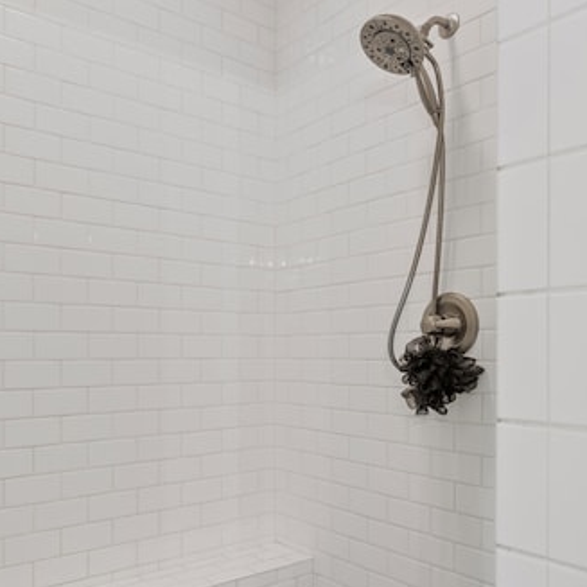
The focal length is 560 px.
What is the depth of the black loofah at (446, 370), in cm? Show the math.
Opposite edges: (398, 369), (484, 369)
Real span ~ 21.6 cm
Span in pixels = 484 - 398 = 86 px
Distance = focal length * real span / span in pixels = 560 * 21.6 / 86 = 140.7 cm
